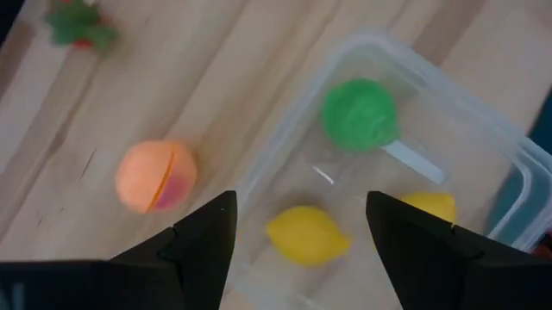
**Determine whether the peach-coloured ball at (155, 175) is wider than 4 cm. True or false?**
true

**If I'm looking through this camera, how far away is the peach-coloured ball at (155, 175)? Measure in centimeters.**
about 18.4 cm

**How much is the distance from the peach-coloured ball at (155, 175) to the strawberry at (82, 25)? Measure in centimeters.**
about 10.9 cm

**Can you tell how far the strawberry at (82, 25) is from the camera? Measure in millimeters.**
about 181 mm

